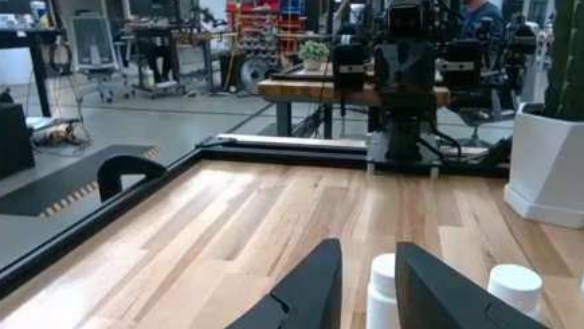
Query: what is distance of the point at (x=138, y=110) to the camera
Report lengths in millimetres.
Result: 4737 mm
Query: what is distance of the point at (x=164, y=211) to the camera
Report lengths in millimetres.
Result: 606 mm
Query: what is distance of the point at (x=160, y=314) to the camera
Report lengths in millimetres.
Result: 393 mm
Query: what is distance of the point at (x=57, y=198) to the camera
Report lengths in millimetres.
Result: 2939 mm
